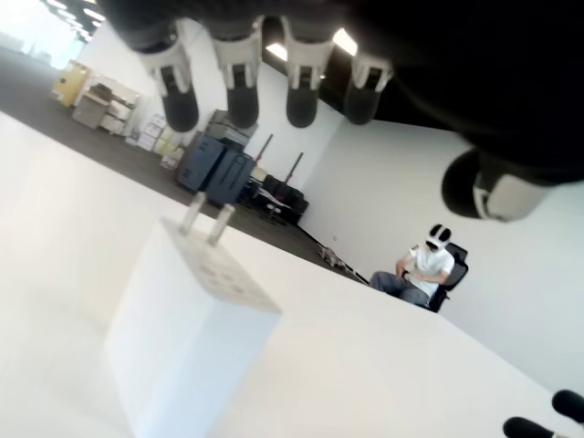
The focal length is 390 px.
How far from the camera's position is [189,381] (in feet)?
0.326

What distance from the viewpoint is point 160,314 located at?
11.3 cm

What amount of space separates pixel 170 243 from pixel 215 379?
0.047 meters

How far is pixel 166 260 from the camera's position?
0.121 m

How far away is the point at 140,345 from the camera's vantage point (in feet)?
0.383

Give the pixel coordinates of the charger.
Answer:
(187,338)

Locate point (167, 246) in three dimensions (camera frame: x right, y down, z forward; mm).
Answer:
(-41, 9, 124)

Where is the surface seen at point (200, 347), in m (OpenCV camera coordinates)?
(-0.024, 0.034, 0.097)

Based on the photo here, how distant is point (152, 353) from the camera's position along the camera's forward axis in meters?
0.109

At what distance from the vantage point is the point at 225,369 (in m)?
0.104

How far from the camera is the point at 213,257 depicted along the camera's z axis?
131 mm

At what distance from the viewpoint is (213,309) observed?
0.315 feet

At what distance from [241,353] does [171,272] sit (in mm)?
34
